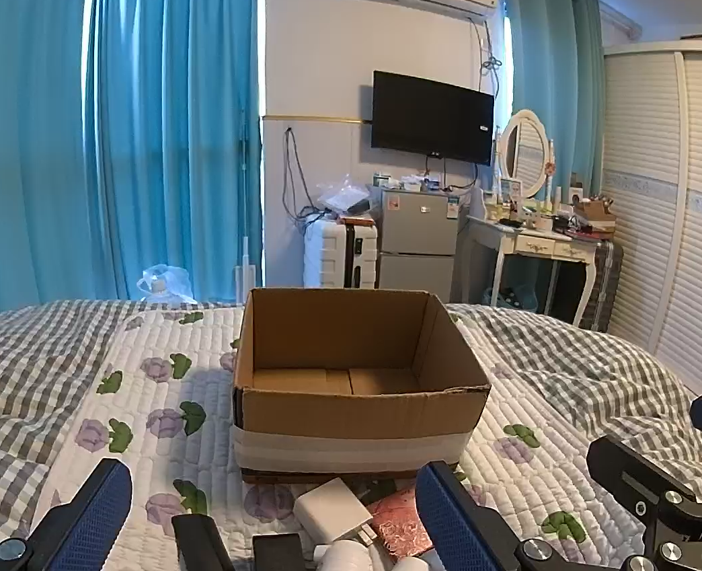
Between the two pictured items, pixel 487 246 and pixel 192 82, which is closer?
pixel 192 82

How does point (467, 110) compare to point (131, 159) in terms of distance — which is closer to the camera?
point (131, 159)

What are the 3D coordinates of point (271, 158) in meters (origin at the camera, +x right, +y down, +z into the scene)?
(-0.397, -0.684, 2.110)

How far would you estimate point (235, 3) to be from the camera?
6.080ft

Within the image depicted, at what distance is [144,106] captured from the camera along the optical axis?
1.896 metres

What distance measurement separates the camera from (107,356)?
44.3 cm

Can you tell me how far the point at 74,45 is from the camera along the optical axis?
4.845 feet

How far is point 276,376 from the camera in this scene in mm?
490

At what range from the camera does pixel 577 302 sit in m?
2.277

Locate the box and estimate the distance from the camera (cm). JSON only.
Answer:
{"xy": [355, 426], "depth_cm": 32.0}

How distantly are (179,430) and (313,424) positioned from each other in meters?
0.157

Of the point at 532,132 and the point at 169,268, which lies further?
the point at 532,132

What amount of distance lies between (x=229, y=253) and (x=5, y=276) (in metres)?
1.296

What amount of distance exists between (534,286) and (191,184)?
2.146m

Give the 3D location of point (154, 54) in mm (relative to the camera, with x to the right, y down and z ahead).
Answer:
(-970, -1320, 1831)

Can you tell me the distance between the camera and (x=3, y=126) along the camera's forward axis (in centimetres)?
98.3

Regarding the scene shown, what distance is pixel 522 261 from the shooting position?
7.967ft

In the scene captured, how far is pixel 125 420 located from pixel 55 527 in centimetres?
34.5
